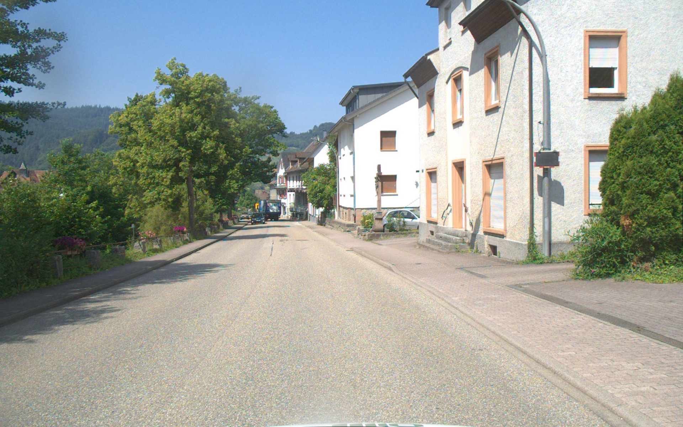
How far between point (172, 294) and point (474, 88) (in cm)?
1231

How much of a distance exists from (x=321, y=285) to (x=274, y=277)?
2044 mm

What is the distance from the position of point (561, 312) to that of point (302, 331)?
3.78 m

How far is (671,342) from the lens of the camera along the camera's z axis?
20.6 feet

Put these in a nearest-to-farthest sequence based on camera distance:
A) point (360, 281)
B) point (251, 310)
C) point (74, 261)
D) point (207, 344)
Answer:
1. point (207, 344)
2. point (251, 310)
3. point (360, 281)
4. point (74, 261)

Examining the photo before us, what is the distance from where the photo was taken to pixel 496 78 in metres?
18.1

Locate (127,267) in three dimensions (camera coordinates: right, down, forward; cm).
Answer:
(-670, 165, 1753)

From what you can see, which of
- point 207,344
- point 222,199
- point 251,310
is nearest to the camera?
point 207,344

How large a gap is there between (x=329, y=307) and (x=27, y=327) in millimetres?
4596

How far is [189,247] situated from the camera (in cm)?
2732

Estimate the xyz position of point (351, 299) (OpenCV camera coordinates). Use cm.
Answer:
(8, 154, 1033)

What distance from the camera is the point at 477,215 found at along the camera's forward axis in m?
19.3

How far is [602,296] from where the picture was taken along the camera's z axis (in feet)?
30.6

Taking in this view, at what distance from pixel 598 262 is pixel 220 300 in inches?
293

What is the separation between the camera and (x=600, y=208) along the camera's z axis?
12080 mm

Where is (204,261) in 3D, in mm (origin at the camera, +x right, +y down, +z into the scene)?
(-4968, 1711, 19996)

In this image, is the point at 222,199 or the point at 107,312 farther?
the point at 222,199

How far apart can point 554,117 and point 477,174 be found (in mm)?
4037

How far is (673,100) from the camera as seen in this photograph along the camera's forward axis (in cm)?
1118

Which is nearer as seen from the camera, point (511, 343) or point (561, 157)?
point (511, 343)

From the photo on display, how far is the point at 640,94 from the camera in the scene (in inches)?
627

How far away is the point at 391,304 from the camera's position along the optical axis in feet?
32.3

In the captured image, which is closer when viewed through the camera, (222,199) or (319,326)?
(319,326)
